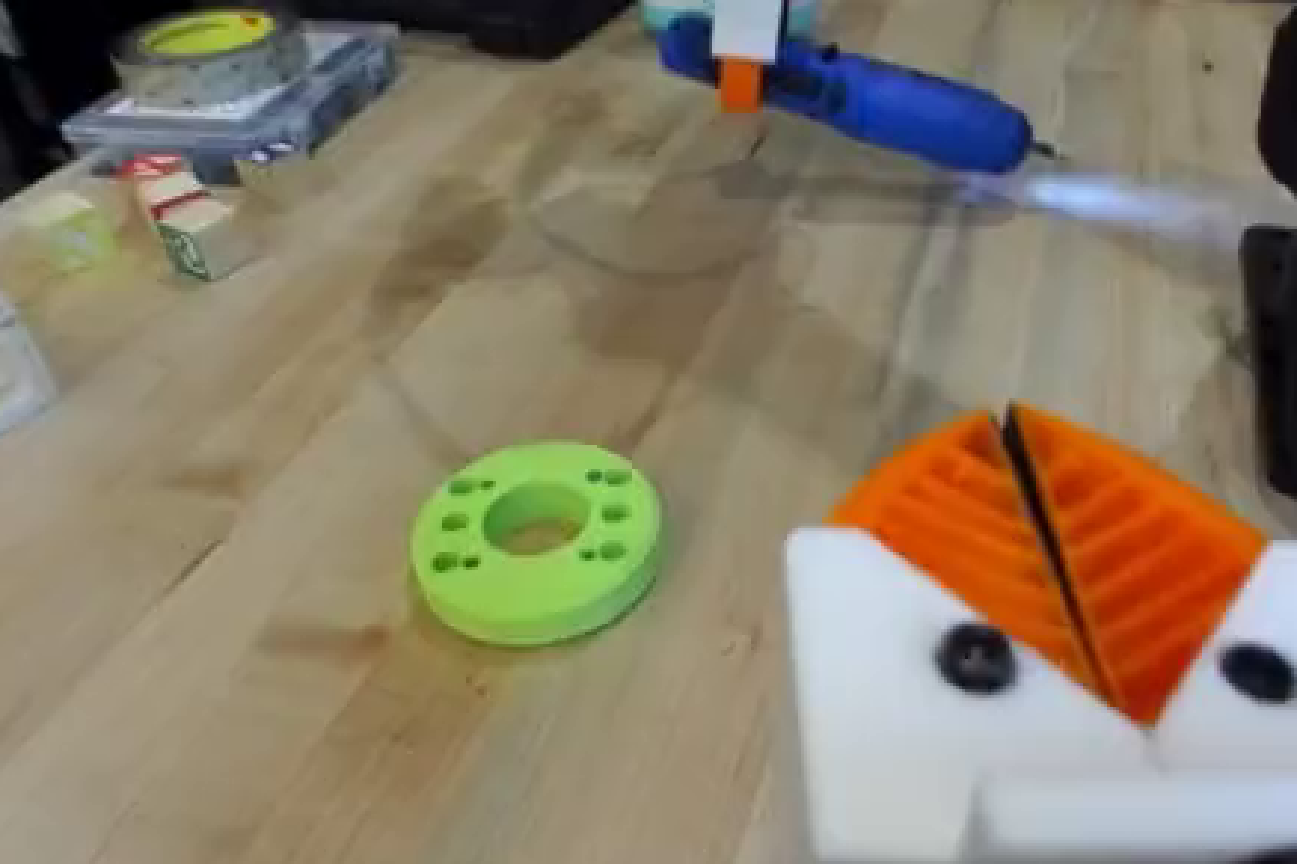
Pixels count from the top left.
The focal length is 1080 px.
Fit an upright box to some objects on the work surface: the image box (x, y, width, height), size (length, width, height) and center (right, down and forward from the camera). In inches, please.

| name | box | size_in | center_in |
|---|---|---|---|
| green plastic disc | [410, 442, 252, 205] | [3.3, 3.1, 0.8] | [-1.5, 1.7, 15.4] |

